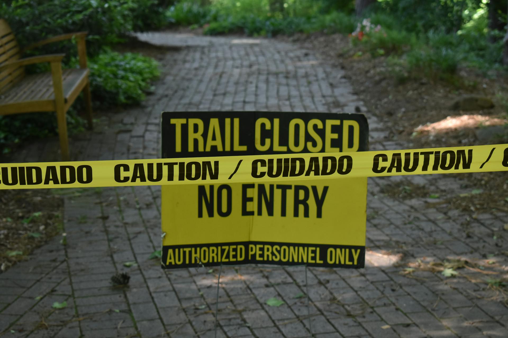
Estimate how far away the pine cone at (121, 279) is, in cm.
787.1
